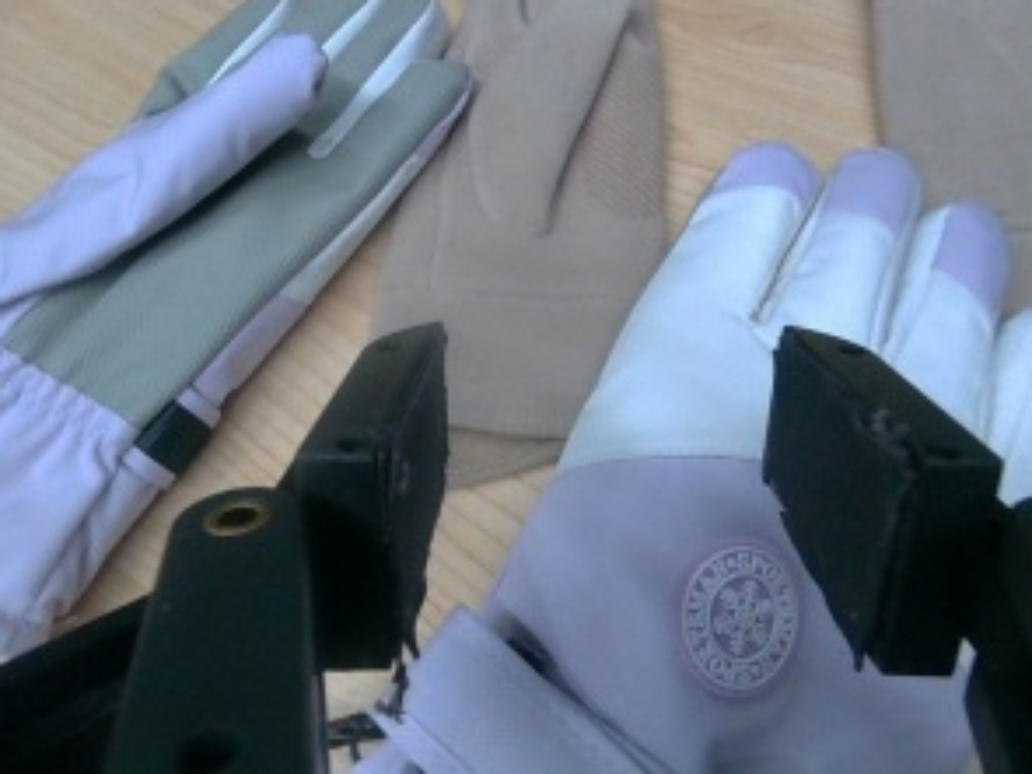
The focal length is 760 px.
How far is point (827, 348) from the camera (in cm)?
9.4
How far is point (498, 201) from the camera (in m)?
0.254
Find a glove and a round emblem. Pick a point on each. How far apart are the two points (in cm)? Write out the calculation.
Glove: pixel (8, 408), depth ≈ 20.1 cm
Round emblem: pixel (739, 614), depth ≈ 14.0 cm
Offset across the image ≈ 18.1 cm
Depth offset = 20.1 − 14.0 = 6.1 cm
Straight-line distance = √(offset across the image² + depth offset²) = √(18.1² + 6.1²) = 19.1 cm
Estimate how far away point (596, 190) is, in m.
0.253
